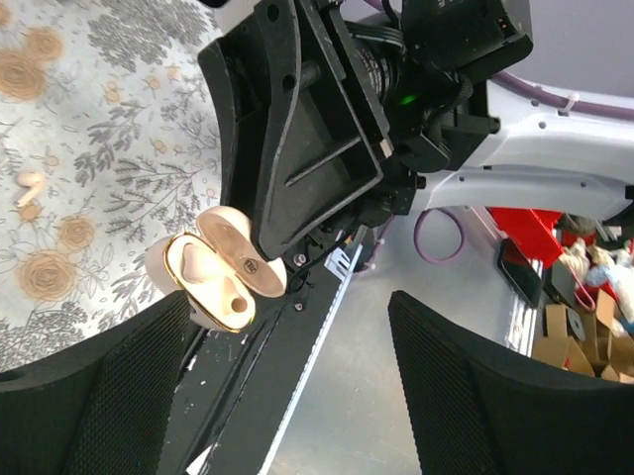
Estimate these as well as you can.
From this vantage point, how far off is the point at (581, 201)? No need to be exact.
410 mm.

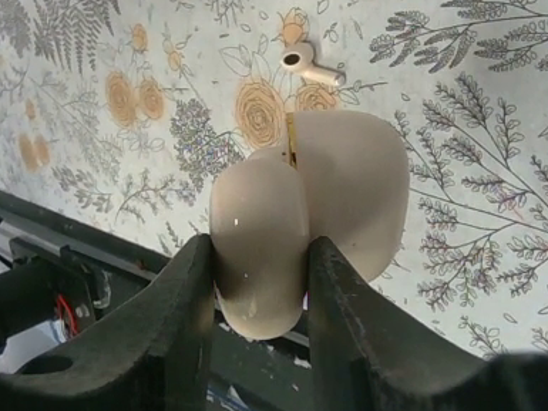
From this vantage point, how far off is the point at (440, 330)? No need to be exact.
279 mm.

